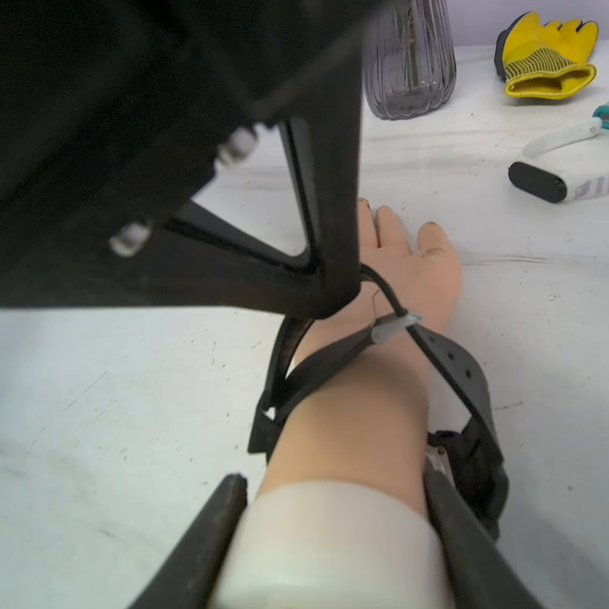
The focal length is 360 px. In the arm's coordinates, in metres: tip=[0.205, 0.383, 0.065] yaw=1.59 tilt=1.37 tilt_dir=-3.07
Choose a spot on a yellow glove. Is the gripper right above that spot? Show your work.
Yellow glove: pixel (541, 58)
Spot straight below the gripper: (331, 491)
Error right in the picture ≈ 0.204 m
Error up in the picture ≈ 0.358 m
Picture right, in the arm's axes = (cos(yaw), sin(yaw)) = (cos(1.59), sin(1.59)) = (-0.019, 1.000)
Picture up, in the arm's axes = (-sin(yaw), cos(yaw)) = (-1.000, -0.019)
Move = error right * picture right + error up * picture up = 0.204 * (-0.019, 1.000) + 0.358 * (-1.000, -0.019) = (-0.362, 0.197) m
New position = tip + move = (0.205, 0.383) + (-0.362, 0.197) = (-0.157, 0.580) m
Distance to move = sqrt((-0.362)^2 + 0.197^2) = 0.412 m
Lined up (within 0.02 m)? 0.412 >= 0.02, so no
